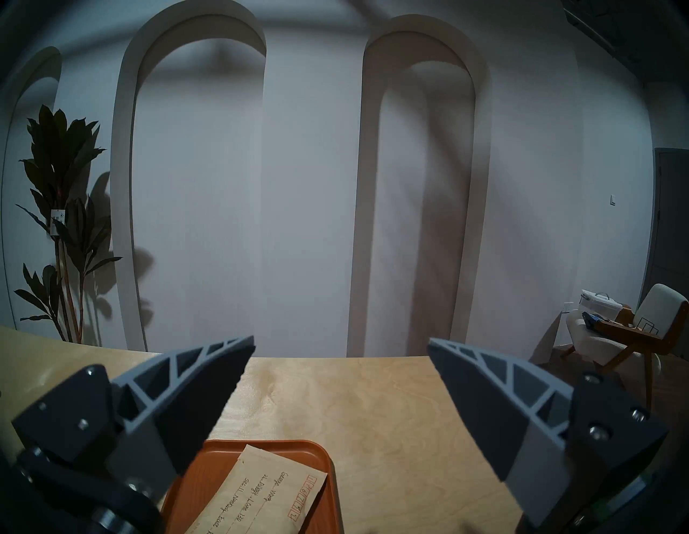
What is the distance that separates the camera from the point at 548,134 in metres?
1.53

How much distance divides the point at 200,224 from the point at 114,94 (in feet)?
2.80

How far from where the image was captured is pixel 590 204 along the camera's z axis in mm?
1706

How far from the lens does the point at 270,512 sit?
20.1cm

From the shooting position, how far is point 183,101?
1325 mm

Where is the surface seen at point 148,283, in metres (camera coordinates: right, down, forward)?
(-1.186, 0.115, 1.498)

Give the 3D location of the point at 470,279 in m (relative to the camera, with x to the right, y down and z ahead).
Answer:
(0.856, 0.096, 1.685)

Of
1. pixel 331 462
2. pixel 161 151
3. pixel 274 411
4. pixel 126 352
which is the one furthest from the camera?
pixel 161 151

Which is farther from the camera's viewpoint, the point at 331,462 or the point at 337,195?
the point at 337,195

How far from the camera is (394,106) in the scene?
154.2cm

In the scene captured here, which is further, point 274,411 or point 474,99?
point 474,99

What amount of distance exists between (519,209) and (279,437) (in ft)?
6.12

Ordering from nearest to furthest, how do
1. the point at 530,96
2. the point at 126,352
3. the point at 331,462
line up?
1. the point at 331,462
2. the point at 126,352
3. the point at 530,96

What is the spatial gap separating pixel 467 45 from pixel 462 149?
2.204 ft

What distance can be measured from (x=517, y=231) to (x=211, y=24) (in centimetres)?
229.9

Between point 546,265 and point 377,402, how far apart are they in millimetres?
1931

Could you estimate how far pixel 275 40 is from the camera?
1179 mm

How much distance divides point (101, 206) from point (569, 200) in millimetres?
2952

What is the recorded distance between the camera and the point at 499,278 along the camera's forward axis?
5.412ft

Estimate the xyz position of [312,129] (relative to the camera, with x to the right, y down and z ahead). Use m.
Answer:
(-0.147, -0.698, 1.306)

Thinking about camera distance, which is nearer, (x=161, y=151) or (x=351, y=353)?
(x=161, y=151)

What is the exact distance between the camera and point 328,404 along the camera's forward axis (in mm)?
385

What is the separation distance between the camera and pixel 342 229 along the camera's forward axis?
1435mm
